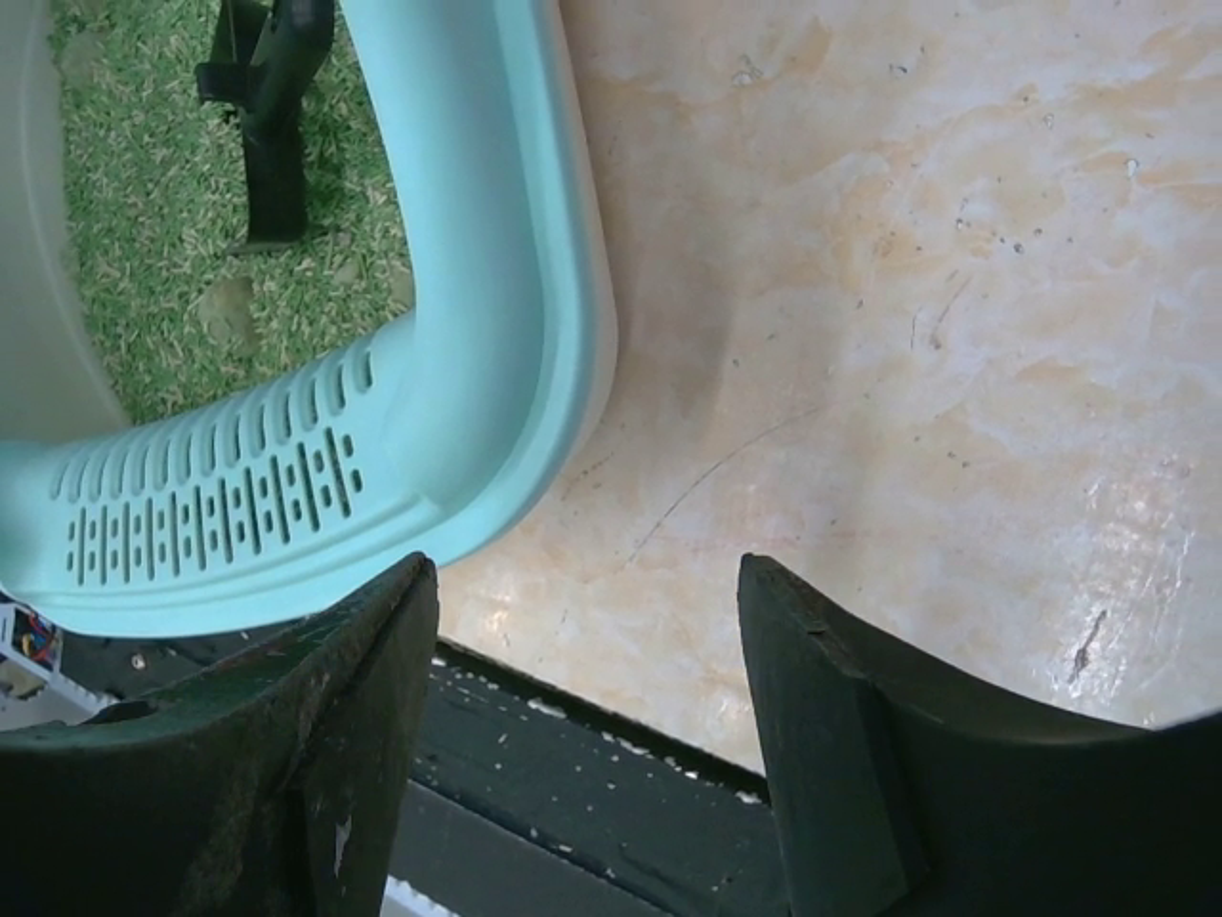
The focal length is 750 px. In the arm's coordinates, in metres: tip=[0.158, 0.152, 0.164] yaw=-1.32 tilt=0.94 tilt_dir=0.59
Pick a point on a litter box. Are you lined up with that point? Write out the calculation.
Litter box: pixel (243, 511)
Going straight down, the gripper lands at: (763, 516)
Gap right in the picture ≈ -0.158 m
Gap up in the picture ≈ 0.002 m
Picture right, in the arm's axes = (cos(yaw), sin(yaw)) = (cos(-1.32), sin(-1.32)) = (0.248, -0.969)
Picture up, in the arm's axes = (-sin(yaw), cos(yaw)) = (0.969, 0.248)
Move = gap right * picture right + gap up * picture up = -0.158 * (0.248, -0.969) + 0.002 * (0.969, 0.248) = (-0.037, 0.154) m
New position = tip + move = (0.158, 0.152) + (-0.037, 0.154) = (0.121, 0.306) m
Distance to move = sqrt((-0.037)^2 + 0.154^2) = 0.158 m
Lined up (within 0.02 m)? 0.158 >= 0.02, so no
